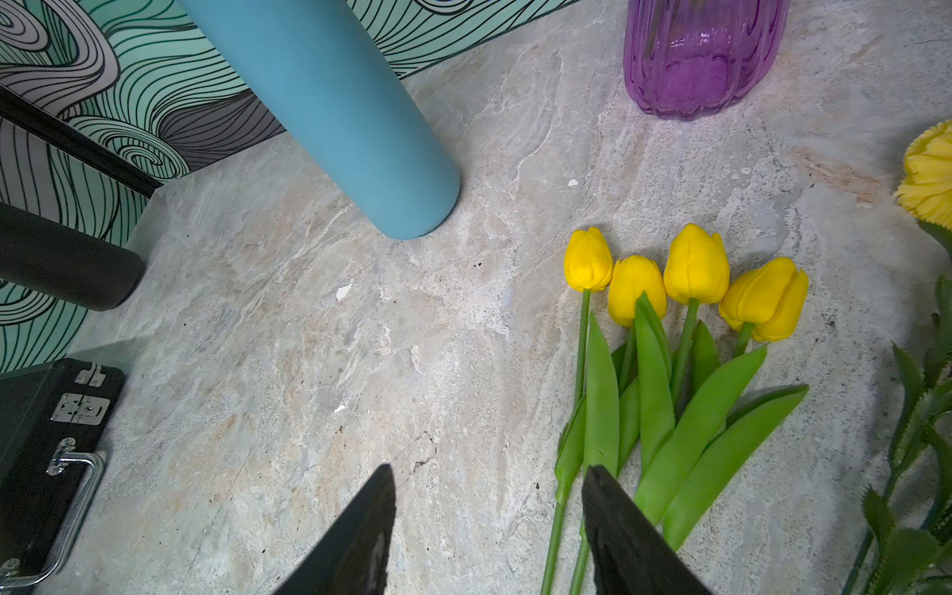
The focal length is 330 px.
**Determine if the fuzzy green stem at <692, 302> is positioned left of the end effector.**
no

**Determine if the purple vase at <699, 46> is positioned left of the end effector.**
no

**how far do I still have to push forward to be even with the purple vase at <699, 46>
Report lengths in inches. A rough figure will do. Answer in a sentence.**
Only counting the approach direction, the purple vase at <699, 46> is forward of the fingertip plane by 9 inches.

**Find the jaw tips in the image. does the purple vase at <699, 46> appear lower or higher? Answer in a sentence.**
The purple vase at <699, 46> is higher in the image.

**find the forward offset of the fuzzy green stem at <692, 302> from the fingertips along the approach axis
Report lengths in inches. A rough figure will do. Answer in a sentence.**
Along the tool axis, the fuzzy green stem at <692, 302> sits beyond the tool tip by 5 inches.

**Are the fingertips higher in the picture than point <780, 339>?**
No.

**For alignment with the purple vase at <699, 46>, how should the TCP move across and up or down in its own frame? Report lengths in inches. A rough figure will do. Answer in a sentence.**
To center the purple vase at <699, 46> on the tool axis, the gripper moves 6 inches right and 5 inches up.

